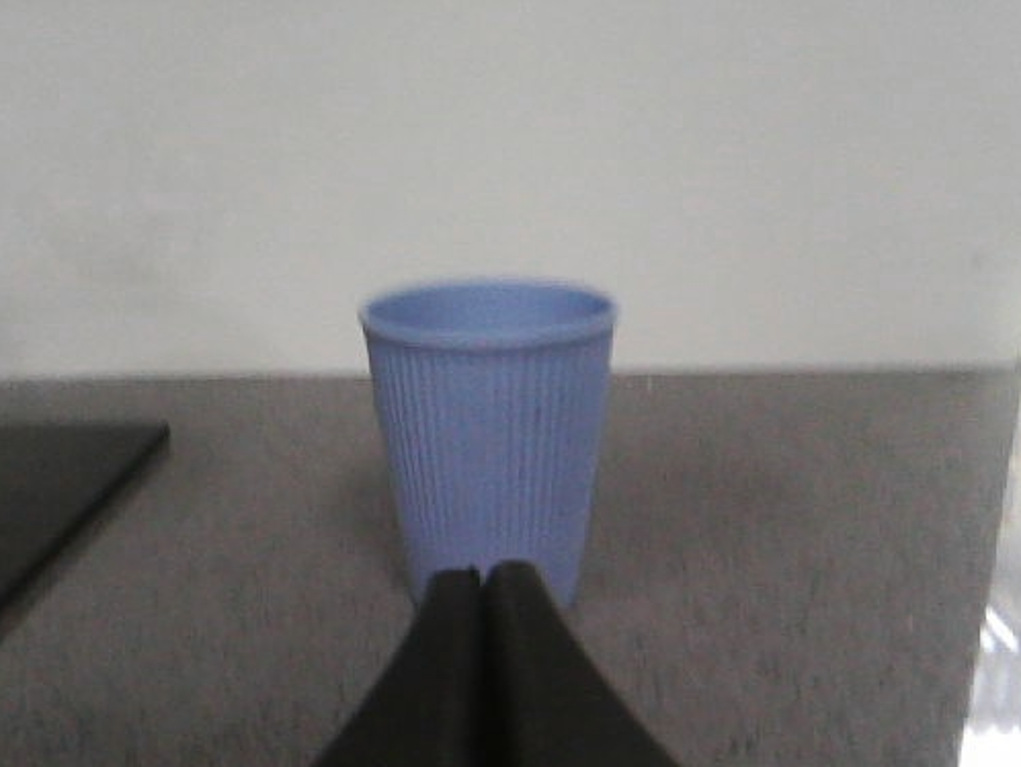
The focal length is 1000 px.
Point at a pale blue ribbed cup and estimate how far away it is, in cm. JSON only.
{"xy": [488, 368], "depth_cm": 27.2}
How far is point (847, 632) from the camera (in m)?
0.32
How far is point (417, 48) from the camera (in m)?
0.54
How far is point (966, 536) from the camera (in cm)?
38.5
